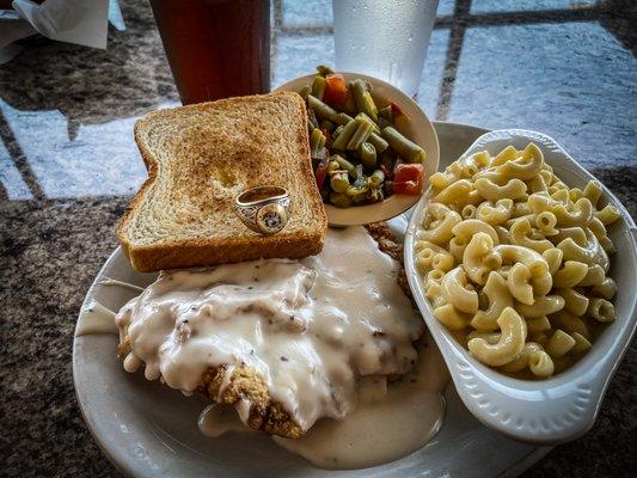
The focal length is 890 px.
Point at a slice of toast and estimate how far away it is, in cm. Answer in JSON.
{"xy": [213, 184], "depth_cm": 51.0}
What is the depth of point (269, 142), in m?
0.533
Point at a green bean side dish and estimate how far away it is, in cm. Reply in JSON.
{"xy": [357, 143], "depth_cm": 51.6}
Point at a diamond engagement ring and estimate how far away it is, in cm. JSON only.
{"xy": [263, 208], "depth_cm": 45.9}
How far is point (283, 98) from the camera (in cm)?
54.3
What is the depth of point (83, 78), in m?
0.660
